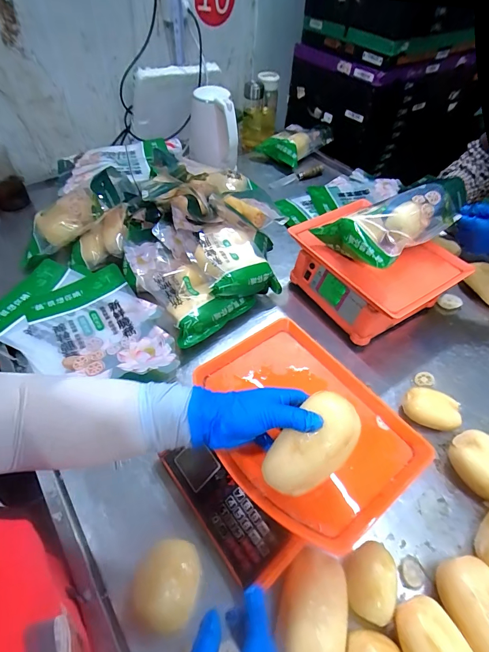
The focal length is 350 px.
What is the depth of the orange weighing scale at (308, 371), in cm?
50.1
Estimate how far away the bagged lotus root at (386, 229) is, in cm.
68.0
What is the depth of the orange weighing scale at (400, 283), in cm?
75.6
